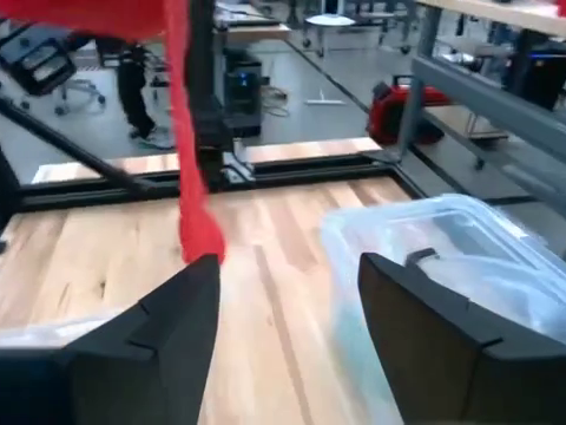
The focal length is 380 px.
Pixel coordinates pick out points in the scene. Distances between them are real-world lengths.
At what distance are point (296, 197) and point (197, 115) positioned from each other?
0.232 m

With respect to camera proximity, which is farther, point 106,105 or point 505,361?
point 106,105

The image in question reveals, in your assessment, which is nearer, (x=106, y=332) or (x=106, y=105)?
(x=106, y=332)

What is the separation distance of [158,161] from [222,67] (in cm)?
147.3

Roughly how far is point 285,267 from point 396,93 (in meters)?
2.155

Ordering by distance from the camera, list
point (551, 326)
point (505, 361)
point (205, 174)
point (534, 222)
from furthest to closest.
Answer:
1. point (534, 222)
2. point (205, 174)
3. point (551, 326)
4. point (505, 361)

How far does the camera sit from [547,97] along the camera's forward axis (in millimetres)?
2880

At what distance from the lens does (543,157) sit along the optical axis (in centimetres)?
154.5

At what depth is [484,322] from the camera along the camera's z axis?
0.068 meters

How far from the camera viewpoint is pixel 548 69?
2.738 m

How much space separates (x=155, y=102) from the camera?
3.268 meters

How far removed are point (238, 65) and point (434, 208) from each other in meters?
2.359

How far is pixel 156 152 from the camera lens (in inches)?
100.53

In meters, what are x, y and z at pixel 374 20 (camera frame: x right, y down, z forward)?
(1.147, -2.425, 4.857)

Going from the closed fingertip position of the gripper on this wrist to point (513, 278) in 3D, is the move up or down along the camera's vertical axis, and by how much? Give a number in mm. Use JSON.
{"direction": "down", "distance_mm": 39}

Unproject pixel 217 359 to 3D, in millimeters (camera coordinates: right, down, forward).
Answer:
(-76, 169, 433)

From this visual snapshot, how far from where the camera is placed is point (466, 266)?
13.88 inches

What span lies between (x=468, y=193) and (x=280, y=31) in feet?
4.381

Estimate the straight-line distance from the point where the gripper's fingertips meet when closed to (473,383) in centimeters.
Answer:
5.6

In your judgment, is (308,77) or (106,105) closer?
(106,105)

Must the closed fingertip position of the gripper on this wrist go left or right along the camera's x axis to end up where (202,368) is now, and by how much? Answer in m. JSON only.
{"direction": "left", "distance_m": 0.020}

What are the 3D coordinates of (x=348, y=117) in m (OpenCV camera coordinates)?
(0.525, -0.772, 3.125)

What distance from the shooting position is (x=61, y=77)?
22.8 centimetres

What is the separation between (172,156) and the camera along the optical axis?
0.821 meters

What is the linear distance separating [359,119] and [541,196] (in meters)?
1.899

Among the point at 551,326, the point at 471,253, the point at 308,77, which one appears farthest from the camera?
the point at 308,77

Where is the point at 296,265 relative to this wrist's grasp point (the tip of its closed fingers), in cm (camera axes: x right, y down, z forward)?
(1.7, 6.0, 45.7)
